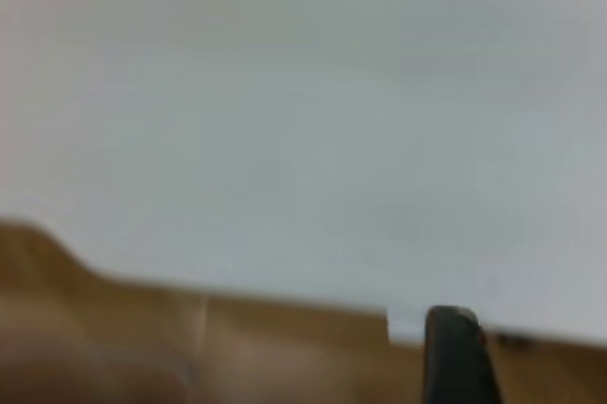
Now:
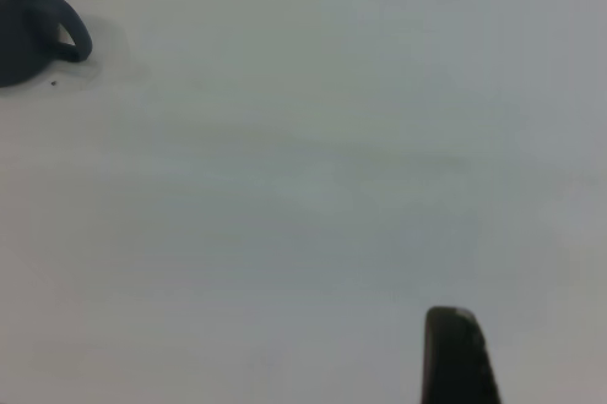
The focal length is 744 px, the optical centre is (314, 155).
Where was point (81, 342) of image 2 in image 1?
[58, 148]
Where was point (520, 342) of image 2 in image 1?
[528, 153]
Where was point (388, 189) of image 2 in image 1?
out of view
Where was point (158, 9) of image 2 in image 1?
out of view
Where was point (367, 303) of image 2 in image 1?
[366, 110]
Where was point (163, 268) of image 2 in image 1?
[142, 69]
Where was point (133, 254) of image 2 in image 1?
[106, 52]
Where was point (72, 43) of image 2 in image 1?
out of view
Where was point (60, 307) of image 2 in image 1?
[31, 111]
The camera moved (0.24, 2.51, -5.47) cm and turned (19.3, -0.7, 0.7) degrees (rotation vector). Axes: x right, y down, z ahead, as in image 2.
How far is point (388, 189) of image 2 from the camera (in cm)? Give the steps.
In image 1: out of view, so can't triangulate
Depth by eye: about 51.6 cm
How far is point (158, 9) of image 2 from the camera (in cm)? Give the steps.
In image 1: out of view, so can't triangulate
Depth by eye: about 59.7 cm
